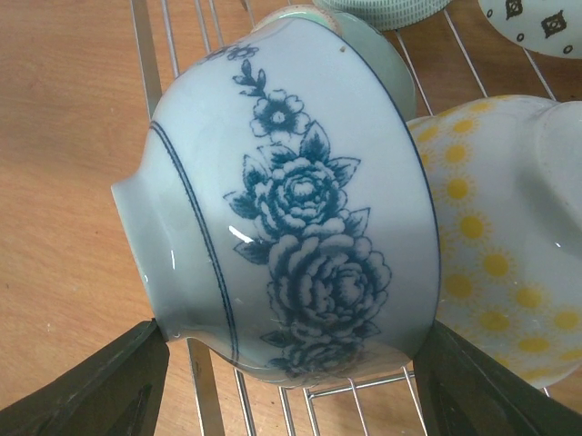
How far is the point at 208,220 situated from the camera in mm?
77

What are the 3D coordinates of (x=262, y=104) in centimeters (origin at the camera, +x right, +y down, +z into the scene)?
(-0.6, -2.4, 7.7)

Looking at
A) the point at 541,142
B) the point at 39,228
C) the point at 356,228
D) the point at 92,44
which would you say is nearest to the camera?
the point at 356,228

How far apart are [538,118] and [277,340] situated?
10.2 cm

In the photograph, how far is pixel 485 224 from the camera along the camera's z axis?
10.5 centimetres

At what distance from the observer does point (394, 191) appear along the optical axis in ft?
0.25

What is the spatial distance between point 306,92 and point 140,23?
16.2 cm

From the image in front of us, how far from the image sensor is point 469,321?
11.2 centimetres

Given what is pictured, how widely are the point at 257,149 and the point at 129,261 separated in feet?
0.82

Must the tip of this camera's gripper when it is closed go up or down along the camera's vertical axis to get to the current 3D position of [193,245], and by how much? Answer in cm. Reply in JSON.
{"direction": "up", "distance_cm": 2.7}

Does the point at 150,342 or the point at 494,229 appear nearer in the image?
the point at 150,342

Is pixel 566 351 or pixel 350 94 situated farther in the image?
pixel 566 351

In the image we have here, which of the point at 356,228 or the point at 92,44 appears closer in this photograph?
the point at 356,228

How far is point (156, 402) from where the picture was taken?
0.09 metres

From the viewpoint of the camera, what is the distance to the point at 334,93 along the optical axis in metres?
0.08

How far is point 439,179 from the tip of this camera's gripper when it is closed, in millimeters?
68

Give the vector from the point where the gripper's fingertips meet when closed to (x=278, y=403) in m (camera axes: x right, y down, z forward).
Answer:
(-0.007, 0.089, 0.135)

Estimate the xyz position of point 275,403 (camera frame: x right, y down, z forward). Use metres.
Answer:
(-0.008, 0.123, 0.231)

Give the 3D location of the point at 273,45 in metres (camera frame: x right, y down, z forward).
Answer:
(-0.004, -0.040, 0.084)

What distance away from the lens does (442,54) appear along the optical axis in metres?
0.24

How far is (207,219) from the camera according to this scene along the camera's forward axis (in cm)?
7.7

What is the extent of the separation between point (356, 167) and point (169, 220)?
44 millimetres

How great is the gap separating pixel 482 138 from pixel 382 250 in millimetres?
64

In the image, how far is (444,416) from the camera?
0.08 meters

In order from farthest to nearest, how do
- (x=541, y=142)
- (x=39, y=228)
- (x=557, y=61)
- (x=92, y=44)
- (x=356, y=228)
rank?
(x=92, y=44) > (x=39, y=228) > (x=557, y=61) > (x=541, y=142) > (x=356, y=228)

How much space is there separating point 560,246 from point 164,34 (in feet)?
1.12

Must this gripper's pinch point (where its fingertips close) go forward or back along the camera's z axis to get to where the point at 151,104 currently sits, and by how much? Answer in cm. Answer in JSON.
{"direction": "forward", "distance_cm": 7.8}
